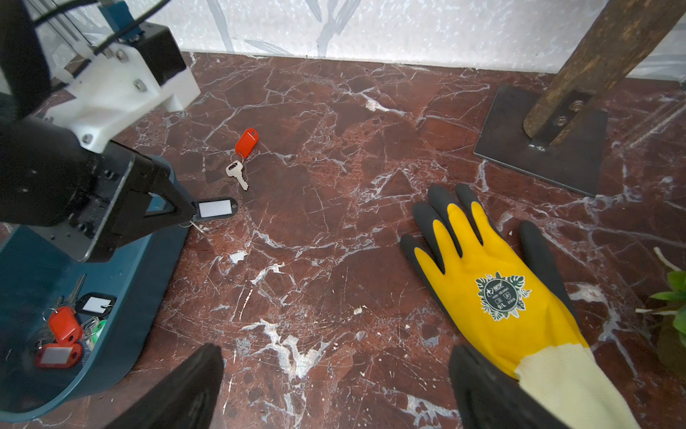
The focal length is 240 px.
fingertip-to-keys @ (63, 331) lateral offset (millimeters):
307 left
the yellow glove @ (497, 290) sideways correction (millimeters):
154 right
the yellow glove @ (497, 290) distance along gripper axis (millimeters):
115
